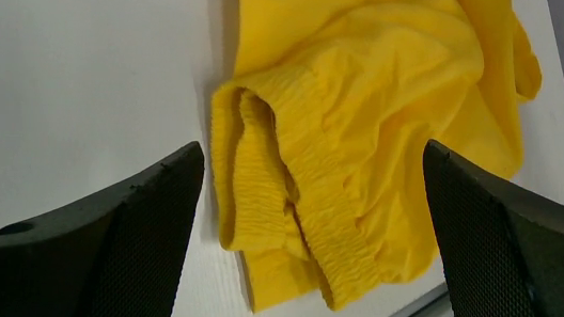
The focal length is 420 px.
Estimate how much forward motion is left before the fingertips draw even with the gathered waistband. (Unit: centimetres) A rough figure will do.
About 7 centimetres.
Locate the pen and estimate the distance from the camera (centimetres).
No pen visible.
